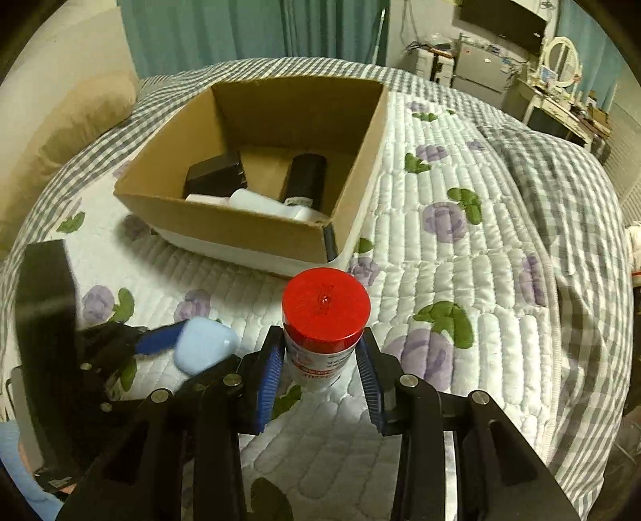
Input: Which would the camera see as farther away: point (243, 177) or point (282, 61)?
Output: point (282, 61)
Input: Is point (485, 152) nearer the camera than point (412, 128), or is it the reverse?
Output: point (485, 152)
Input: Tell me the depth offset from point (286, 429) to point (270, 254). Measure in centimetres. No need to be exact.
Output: approximately 5 centimetres
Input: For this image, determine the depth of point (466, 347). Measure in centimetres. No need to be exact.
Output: approximately 12 centimetres
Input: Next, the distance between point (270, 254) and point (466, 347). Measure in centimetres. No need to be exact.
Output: approximately 14 centimetres
